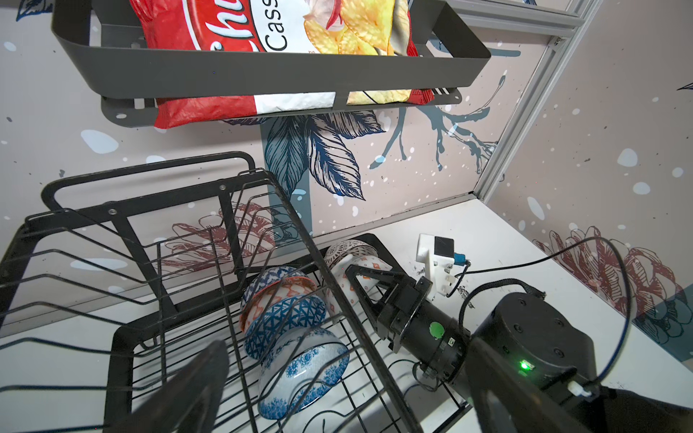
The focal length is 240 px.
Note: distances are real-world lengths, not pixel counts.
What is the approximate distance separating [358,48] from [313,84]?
0.199ft

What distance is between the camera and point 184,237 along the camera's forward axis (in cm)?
44.2

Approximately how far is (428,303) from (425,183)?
447 millimetres

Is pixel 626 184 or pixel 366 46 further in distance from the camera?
pixel 626 184

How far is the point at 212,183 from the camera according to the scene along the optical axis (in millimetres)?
262

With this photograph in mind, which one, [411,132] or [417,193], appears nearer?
[411,132]

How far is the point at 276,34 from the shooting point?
21.3 cm

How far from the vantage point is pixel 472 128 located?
0.620m

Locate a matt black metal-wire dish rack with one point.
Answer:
(112,212)

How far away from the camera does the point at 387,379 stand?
0.471 ft

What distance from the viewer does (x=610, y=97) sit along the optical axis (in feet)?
1.627

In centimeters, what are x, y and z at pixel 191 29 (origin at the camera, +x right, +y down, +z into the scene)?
(-12.1, -13.3, 19.1)

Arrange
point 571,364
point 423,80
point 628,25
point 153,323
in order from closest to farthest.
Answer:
point 571,364 < point 423,80 < point 153,323 < point 628,25

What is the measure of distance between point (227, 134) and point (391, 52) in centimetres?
26.9

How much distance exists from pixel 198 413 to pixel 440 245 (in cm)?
30.1

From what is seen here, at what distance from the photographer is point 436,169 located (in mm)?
657

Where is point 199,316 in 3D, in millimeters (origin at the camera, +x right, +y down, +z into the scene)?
(-228, 155, 381)

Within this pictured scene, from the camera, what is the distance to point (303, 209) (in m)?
0.533
